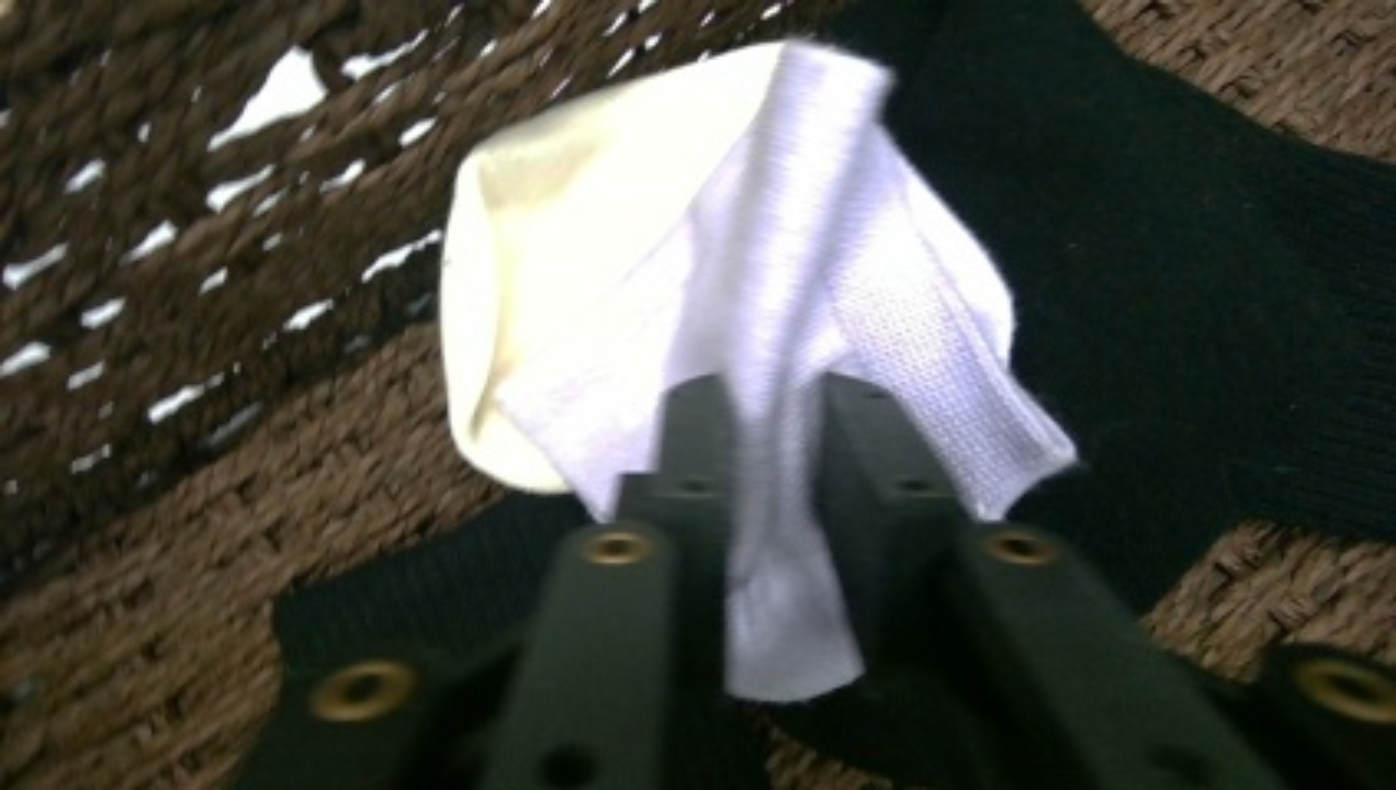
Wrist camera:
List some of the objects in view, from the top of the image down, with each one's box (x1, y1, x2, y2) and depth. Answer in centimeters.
brown wicker basket: [0, 0, 1396, 787], 14.6 cm
cream fabric piece: [441, 46, 784, 494], 13.2 cm

